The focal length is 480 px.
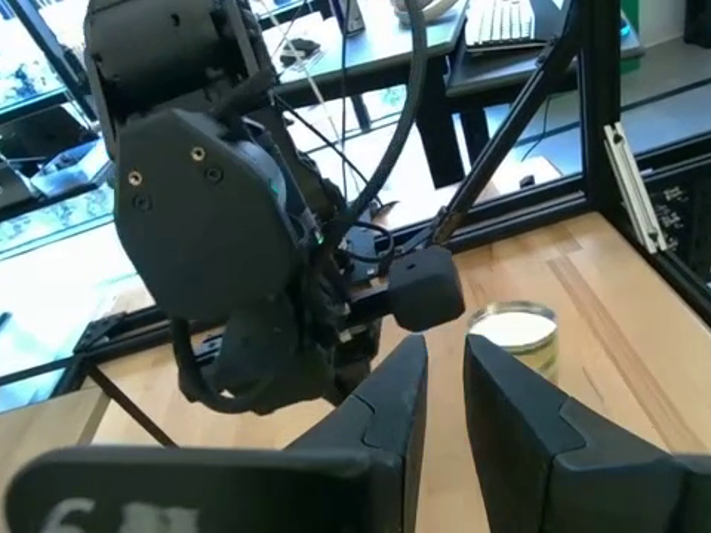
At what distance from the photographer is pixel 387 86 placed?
38.15 inches

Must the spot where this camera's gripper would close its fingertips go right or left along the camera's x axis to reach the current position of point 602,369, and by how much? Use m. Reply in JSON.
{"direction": "right", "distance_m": 0.205}

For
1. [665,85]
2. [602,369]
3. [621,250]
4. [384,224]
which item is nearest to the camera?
[602,369]

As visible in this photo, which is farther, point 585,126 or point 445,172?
point 445,172

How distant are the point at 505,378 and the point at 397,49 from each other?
97.6 centimetres

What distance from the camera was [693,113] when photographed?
93.03 inches

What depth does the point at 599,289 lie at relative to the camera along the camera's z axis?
1.614ft

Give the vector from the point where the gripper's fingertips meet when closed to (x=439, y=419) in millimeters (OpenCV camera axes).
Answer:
(58, 121, 328)

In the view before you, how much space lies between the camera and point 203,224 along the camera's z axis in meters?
0.186

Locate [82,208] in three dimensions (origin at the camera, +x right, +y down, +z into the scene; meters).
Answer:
(-1.873, -0.403, 3.459)

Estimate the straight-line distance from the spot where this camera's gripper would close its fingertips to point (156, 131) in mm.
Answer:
132

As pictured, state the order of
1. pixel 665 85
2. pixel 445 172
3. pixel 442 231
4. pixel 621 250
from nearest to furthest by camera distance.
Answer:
pixel 621 250, pixel 442 231, pixel 445 172, pixel 665 85

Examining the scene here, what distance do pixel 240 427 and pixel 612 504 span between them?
51.7 centimetres

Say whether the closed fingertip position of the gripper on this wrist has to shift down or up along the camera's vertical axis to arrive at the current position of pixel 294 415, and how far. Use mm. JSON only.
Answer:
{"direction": "down", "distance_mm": 134}

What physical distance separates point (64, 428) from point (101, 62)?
284 millimetres

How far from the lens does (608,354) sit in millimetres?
426

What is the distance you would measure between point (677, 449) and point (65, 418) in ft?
1.529

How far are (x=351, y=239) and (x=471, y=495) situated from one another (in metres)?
0.381

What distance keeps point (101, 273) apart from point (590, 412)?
3.289 metres

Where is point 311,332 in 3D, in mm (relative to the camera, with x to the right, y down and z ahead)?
(-20, 31, 225)

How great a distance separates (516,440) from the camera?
0.224 feet

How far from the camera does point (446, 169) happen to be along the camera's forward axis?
1036 mm

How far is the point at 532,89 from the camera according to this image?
49.9 cm

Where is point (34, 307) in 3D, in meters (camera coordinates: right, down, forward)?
(-1.832, 0.234, 2.895)

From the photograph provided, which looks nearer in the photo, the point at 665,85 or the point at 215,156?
the point at 215,156

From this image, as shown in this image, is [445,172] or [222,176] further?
[445,172]

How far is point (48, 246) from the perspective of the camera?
3.576 meters
